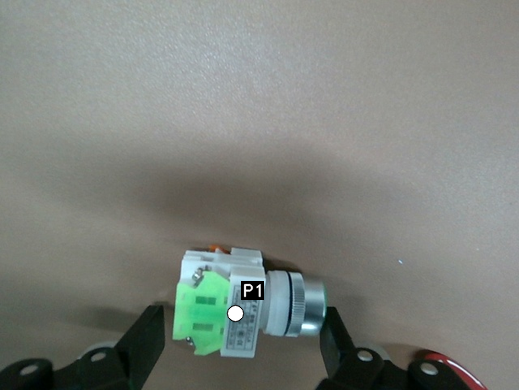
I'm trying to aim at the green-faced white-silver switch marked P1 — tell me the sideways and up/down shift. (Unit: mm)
That's 0mm left and 20mm up.
